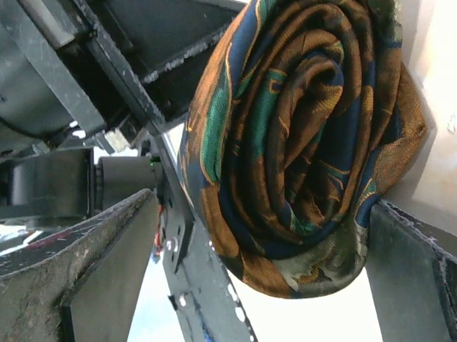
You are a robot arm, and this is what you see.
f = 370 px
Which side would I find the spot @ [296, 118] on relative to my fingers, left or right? right
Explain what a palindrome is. A palindrome is a word or phrase that reads the same forwards and backwards, such as "level".
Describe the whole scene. A bunched-up, patterned cloth in brown, orange, dark blue and green sits between two dark gripper fingers. Dark mechanical parts fill much of the left side, and a pale surface shows behind the cloth.
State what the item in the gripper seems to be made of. It seems to be made of a thin, soft fabric with a slight sheen.
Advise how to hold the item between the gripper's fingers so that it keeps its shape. Grip it gently but securely.
